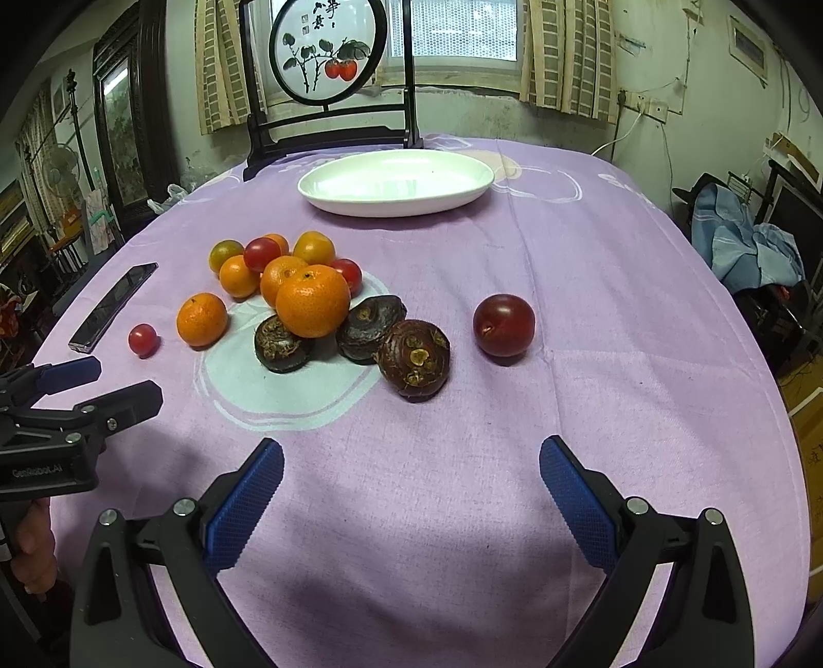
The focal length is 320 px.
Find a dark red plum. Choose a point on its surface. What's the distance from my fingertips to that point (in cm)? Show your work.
Where the fingertips would meet: pixel (416, 438), depth ≈ 12.9 cm
Dark red plum: pixel (503, 325), depth ≈ 17.7 cm
Forward = object depth − fingertip depth = 17.7 − 12.9 = 4.8 cm
Right of the fingertips ≈ 5.0 cm
Down from the fingertips ≈ -5.1 cm
Total distance = √(forward² + right² + down²) = √(4.8² + 5.0² + (-5.1)²) = 8.6 cm
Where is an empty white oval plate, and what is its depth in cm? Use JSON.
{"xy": [396, 183], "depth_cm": 40.2}
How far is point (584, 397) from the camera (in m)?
0.168
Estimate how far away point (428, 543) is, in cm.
12.4
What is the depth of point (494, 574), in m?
0.111
